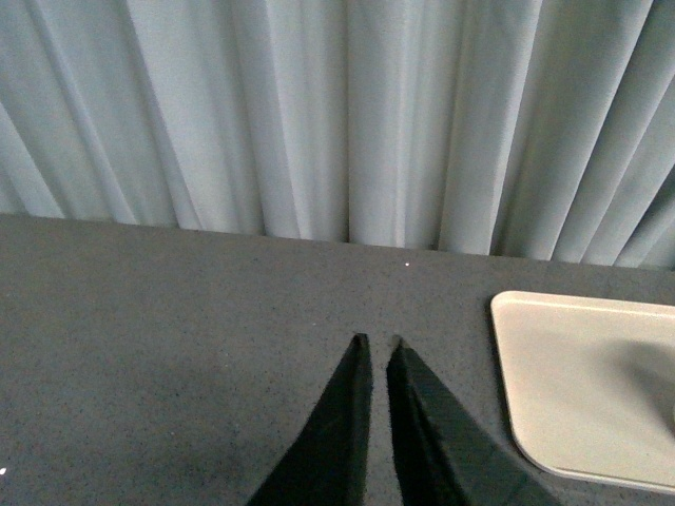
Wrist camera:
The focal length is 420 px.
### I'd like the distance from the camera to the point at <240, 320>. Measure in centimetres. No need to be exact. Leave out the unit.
49

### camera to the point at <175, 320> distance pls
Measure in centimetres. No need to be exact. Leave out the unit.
49

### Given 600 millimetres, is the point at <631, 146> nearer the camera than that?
Yes.

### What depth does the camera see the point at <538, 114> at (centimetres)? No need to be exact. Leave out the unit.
49

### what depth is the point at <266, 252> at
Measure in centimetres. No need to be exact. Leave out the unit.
62

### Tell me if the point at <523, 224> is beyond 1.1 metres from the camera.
No.

